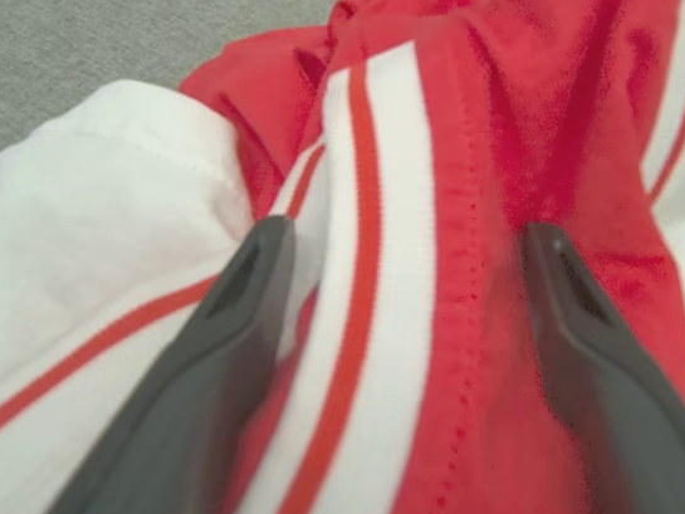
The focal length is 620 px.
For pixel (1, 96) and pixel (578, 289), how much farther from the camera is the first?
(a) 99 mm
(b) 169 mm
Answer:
(a) 99 mm
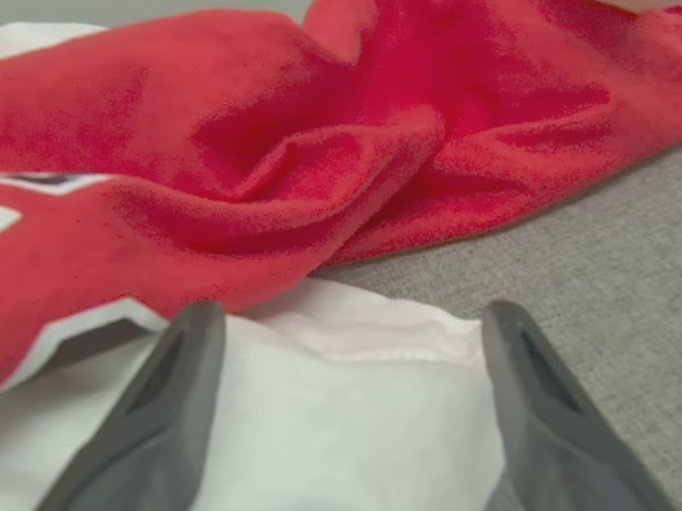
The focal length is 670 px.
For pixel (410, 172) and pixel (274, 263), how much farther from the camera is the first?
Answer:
24 mm.
